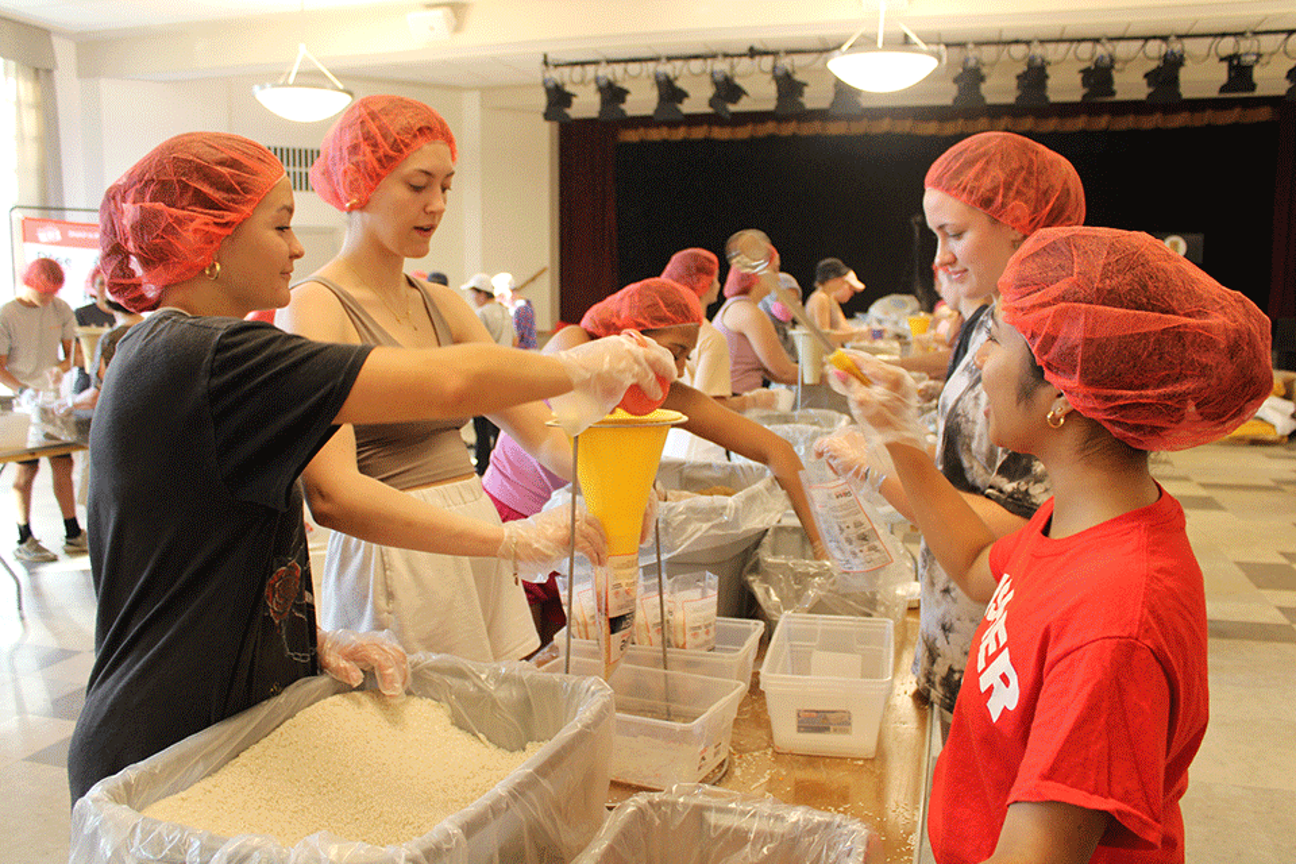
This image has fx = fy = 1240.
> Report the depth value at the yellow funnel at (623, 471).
5.7 ft.
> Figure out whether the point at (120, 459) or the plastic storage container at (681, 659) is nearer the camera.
The point at (120, 459).
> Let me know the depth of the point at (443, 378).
4.9 ft.
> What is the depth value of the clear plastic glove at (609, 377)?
5.3 ft.
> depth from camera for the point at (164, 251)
5.4 ft.
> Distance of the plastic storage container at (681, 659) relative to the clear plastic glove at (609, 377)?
2.0 ft.
